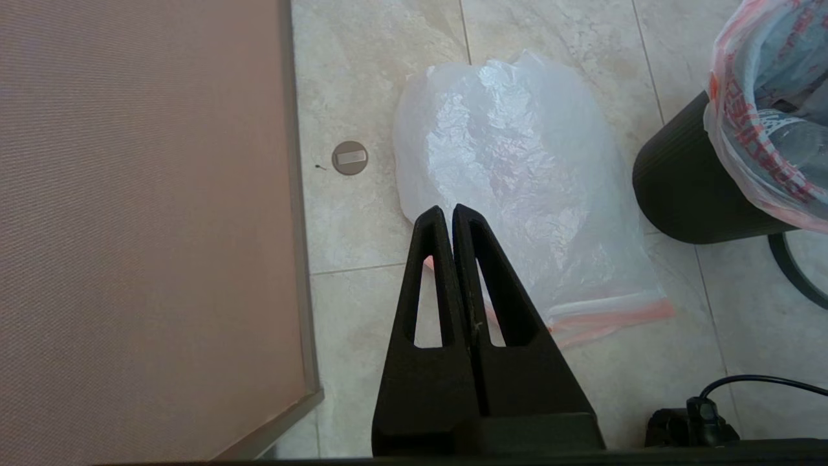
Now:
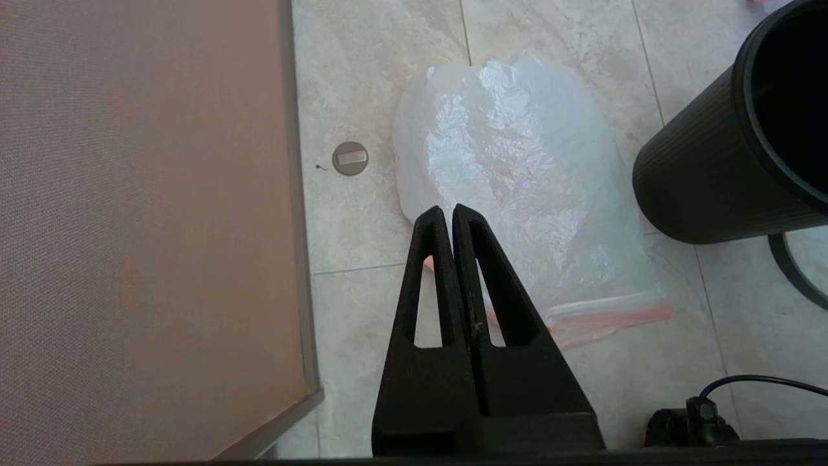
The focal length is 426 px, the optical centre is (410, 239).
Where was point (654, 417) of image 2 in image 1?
[654, 417]
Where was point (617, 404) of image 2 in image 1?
[617, 403]
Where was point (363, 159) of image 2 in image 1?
[363, 159]
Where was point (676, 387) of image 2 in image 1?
[677, 387]
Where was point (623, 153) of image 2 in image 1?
[623, 152]
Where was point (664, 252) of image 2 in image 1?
[664, 252]
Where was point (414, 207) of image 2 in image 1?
[414, 207]
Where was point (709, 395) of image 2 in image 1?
[709, 395]
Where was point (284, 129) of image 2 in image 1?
[284, 129]
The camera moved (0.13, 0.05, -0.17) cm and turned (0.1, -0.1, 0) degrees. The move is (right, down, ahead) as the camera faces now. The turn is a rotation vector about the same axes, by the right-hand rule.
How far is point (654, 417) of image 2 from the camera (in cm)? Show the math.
Match in image 1: (654, 417)
Lens distortion: small
With the camera's turn undone = (654, 417) rotated by (-0.1, 0.1, 0) degrees = (655, 418)
Shift in x = 655 - 654 = 1 px, too small to triangulate
Depth by eye: about 56.1 cm
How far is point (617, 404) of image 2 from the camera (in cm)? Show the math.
Match in image 1: (617, 403)
Lens distortion: small
With the camera's turn undone = (617, 403) rotated by (-0.1, 0.1, 0) degrees = (618, 404)
Shift in x = 618 - 617 = 1 px, too small to triangulate
Depth by eye: about 62.2 cm
